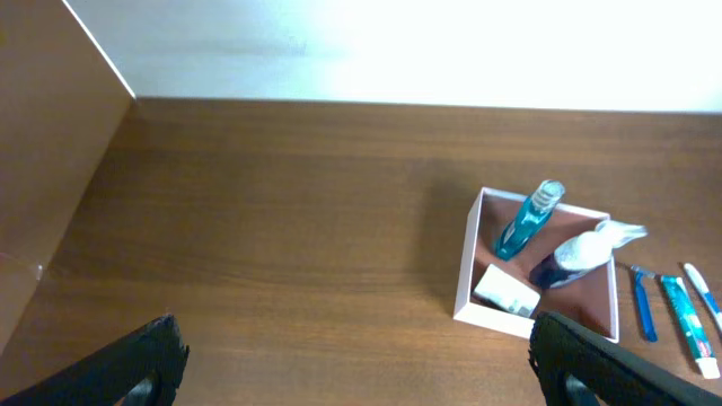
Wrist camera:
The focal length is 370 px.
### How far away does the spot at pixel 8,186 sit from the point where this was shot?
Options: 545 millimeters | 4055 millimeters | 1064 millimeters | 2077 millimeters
545 millimeters

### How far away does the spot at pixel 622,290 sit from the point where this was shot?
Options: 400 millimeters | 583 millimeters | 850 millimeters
583 millimeters

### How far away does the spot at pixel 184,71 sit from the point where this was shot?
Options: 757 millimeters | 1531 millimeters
757 millimeters

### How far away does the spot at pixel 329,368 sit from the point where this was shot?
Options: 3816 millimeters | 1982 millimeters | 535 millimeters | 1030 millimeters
535 millimeters

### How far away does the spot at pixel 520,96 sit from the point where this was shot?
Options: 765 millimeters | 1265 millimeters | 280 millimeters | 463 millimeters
765 millimeters

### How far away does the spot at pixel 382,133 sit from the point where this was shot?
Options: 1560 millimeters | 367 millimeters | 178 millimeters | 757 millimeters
757 millimeters

